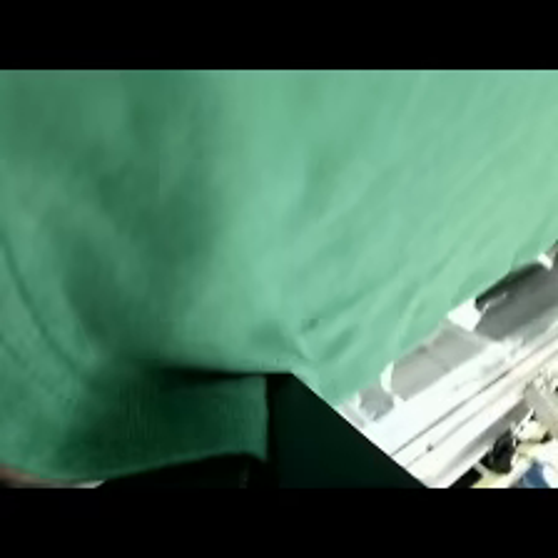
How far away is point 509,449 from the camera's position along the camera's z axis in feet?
2.237
